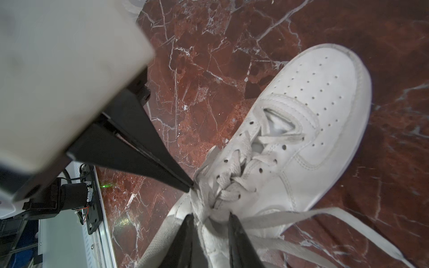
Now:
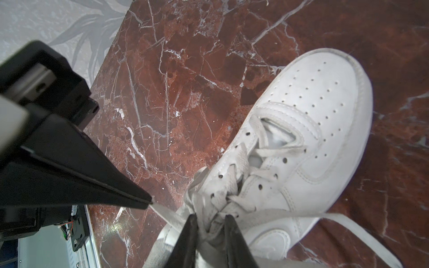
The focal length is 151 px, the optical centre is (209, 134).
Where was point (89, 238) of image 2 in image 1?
[103, 223]
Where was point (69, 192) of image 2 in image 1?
moved
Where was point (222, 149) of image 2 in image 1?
[227, 140]
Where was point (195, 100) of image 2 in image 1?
[202, 94]
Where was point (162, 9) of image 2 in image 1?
[173, 9]
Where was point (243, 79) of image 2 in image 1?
[248, 74]
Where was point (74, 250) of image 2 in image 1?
[89, 233]
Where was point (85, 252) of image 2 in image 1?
[98, 235]
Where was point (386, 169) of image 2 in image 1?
[380, 157]
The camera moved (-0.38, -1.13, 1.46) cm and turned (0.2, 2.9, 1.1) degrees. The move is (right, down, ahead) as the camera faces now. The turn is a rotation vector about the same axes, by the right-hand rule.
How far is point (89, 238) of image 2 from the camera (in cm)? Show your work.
Same point in image 1: (103, 223)
Lens distortion: small, but non-square pixels can throw off triangulation
Depth by eye ≈ 36.4 cm
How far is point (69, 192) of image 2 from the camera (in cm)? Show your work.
Same point in image 1: it moved, so can't triangulate
Depth by eye ≈ 8.4 cm
